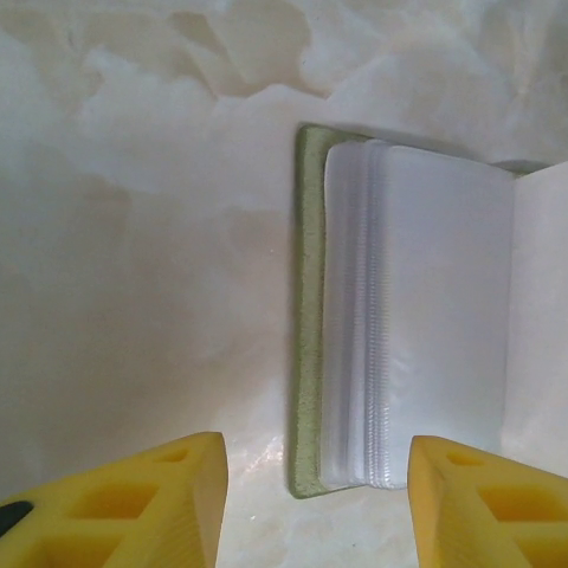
Q1. Describe the move, relative to the hand, that would put the fingertips at the olive-tan fabric bifold card holder @ (428, 308). I need it in cm. Digits only. Use signs: + is right and up and forward.
A1. (+3.4, +0.4, +5.6)

